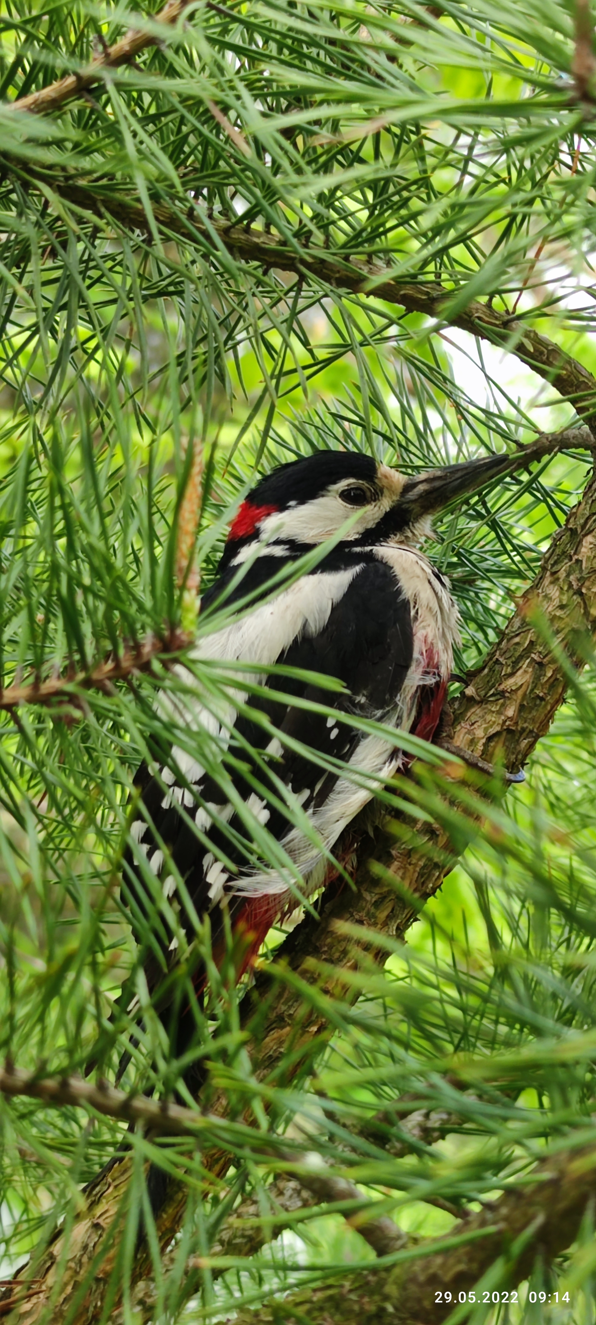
Input: How about the woodpecker, does it exceed 3 cm across?
A: Yes
B: No
Output: A
